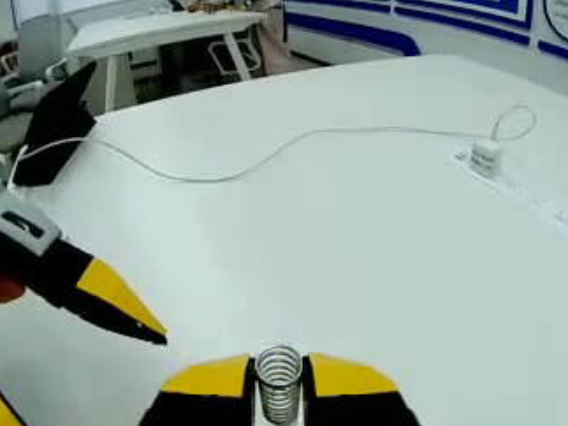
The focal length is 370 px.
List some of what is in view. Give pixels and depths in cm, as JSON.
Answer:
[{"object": "spring", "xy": [276, 384], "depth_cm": 10.5}]

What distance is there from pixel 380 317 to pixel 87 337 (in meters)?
0.223

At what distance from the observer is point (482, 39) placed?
6.354 feet

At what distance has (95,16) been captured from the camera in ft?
11.279

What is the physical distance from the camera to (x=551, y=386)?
19.0cm

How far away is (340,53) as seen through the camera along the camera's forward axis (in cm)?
334.7

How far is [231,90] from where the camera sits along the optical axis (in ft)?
2.324

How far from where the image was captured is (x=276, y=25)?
2208 mm

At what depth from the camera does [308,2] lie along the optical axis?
345.9 cm

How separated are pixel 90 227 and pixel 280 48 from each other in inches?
87.71

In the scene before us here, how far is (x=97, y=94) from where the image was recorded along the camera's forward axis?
236.5 centimetres

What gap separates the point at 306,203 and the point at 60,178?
1.122ft

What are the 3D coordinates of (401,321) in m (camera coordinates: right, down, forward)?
(0.087, 0.081, 0.258)

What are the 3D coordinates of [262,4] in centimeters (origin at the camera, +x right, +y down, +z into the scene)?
(-13.8, -136.1, 215.1)

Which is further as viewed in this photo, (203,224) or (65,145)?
(65,145)

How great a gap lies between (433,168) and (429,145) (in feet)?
0.229

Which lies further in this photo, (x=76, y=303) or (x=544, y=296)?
(x=544, y=296)
